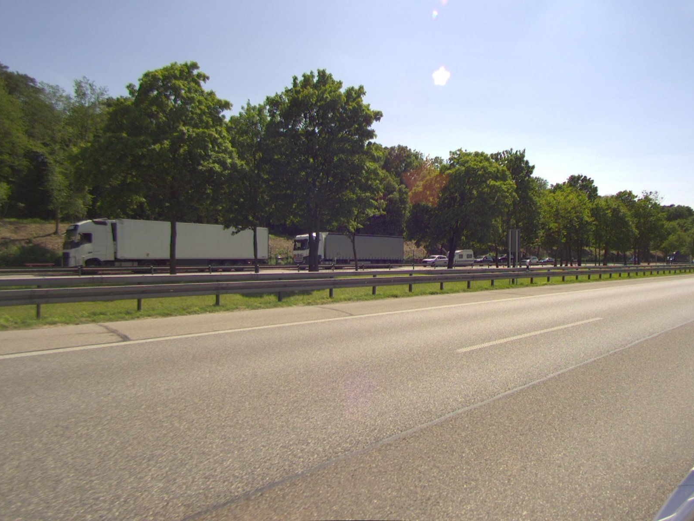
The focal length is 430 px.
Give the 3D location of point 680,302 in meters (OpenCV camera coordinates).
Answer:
(10.86, 1.32, 13.71)

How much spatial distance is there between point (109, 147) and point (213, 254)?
2226 cm

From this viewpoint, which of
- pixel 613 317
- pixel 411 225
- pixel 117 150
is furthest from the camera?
pixel 411 225

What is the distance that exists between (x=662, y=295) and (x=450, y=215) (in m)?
19.7

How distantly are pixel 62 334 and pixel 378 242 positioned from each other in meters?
46.2

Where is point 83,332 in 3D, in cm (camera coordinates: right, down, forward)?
(-493, 130, 825)

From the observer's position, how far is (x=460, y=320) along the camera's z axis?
32.4ft

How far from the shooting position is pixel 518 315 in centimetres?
1055

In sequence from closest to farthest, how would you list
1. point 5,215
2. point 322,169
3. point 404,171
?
1. point 322,169
2. point 5,215
3. point 404,171

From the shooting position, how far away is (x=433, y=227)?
36.5 metres

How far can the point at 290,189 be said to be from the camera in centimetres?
2359

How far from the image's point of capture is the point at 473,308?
12143 millimetres

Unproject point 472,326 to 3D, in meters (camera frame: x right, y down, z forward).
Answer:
(2.64, 1.34, 9.01)

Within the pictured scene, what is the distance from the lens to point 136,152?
15.6m

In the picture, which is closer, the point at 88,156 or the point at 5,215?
the point at 88,156

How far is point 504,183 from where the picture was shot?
37165 millimetres

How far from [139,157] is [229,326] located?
1084 centimetres

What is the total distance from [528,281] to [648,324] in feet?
46.5

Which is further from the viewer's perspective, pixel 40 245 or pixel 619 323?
pixel 40 245

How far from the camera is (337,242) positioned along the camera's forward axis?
159 ft

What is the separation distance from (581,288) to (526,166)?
25486 mm

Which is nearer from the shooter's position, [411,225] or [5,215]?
[411,225]

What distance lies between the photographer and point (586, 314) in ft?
35.3
